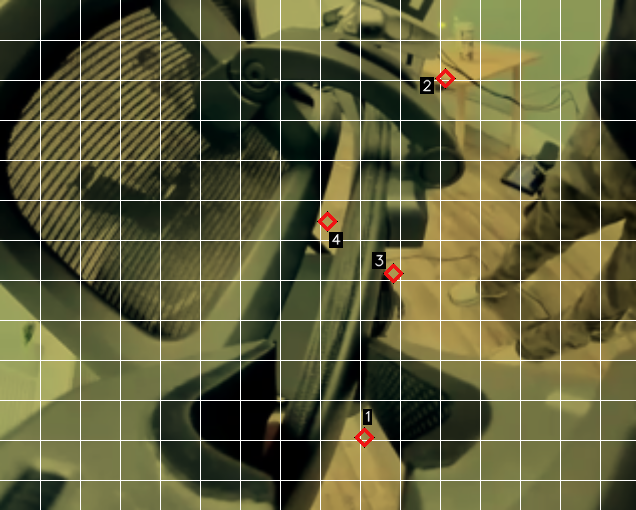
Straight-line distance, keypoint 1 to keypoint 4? Roughly 1.226 m.
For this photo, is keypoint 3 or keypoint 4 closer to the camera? Keypoint 3.
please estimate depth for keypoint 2 Roughly 0.706 m.
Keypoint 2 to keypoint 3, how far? Roughly 0.987 m.
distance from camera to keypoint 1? Roughly 0.770 m.
